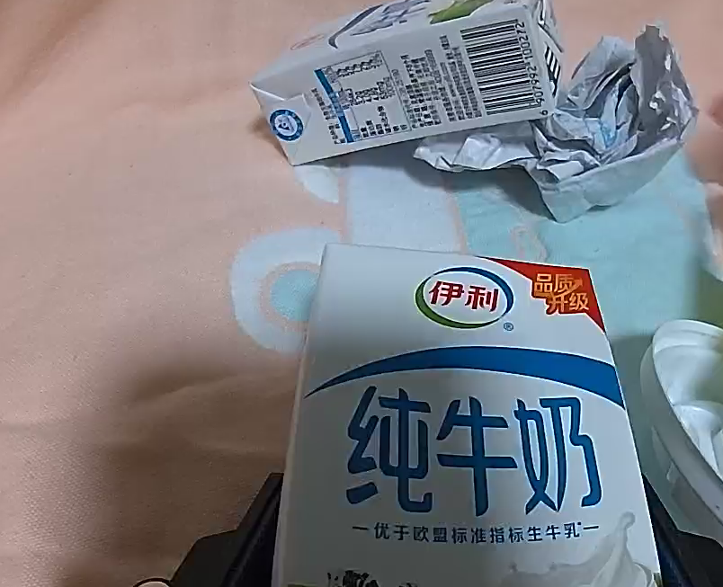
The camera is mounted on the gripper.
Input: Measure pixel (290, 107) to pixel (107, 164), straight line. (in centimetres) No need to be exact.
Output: 8 cm
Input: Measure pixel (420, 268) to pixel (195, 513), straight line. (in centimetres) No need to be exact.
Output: 8 cm
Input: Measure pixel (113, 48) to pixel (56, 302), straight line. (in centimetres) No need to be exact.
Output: 14 cm
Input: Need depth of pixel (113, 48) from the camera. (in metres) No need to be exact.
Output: 0.23 m
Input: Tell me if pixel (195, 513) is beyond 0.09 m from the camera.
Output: Yes
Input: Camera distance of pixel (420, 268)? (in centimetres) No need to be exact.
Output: 12 cm
